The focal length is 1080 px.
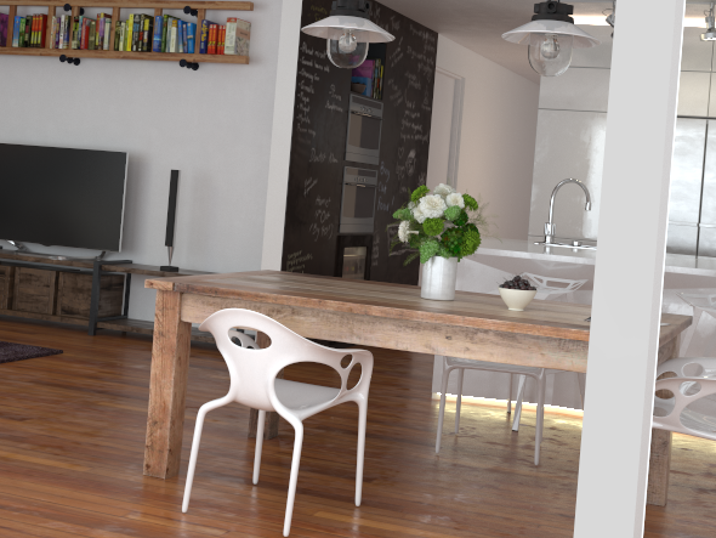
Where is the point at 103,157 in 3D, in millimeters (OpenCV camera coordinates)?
(-1782, -791, 7715)

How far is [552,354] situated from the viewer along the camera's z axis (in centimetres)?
353

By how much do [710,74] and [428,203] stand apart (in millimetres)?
3904

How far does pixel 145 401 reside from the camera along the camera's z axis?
551cm

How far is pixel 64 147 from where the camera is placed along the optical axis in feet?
26.5

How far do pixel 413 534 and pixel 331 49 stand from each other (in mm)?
1861

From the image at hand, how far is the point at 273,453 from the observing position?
15.1ft

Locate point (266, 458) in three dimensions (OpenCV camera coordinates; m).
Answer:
(-0.37, 0.77, 4.53)

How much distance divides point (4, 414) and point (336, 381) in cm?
201

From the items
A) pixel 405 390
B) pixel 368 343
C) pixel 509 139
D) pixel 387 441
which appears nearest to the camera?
pixel 368 343

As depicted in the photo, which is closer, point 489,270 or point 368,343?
point 368,343

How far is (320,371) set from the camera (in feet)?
22.2

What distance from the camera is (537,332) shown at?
349 cm

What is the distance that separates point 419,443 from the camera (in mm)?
4960

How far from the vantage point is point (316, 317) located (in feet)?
12.7

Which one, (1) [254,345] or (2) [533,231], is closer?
(1) [254,345]

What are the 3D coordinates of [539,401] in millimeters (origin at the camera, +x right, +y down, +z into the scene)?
(785, 571, 4650)

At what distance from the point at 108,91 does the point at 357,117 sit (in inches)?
72.6

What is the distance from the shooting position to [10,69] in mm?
8266

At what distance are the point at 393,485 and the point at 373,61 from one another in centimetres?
428

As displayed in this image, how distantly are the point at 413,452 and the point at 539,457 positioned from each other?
1.88 feet

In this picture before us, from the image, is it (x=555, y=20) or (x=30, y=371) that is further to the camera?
(x=30, y=371)

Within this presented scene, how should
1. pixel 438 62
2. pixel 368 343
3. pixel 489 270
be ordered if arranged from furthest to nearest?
pixel 438 62 > pixel 489 270 > pixel 368 343
